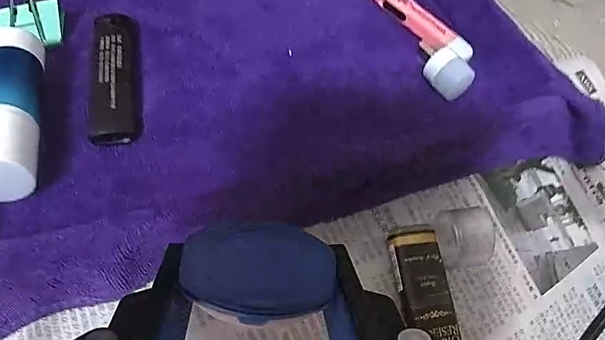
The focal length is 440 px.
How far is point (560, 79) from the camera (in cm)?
20.0
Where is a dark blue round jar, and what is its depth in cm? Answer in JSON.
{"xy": [252, 267], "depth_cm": 10.0}
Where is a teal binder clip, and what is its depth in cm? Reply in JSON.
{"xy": [26, 16], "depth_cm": 20.9}
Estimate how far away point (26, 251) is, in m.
0.127
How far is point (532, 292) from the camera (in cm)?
17.3
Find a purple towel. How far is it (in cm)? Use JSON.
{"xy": [235, 92], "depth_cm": 21.3}
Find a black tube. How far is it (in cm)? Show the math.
Location: (116, 77)
Edge pixels: (90, 79), (140, 79)
Span in the image = 140 - 90 = 50 px
Real span ≈ 2.4 cm
Distance = focal length * real span / span in the image = 440 * 2.4 / 50 = 21.1 cm
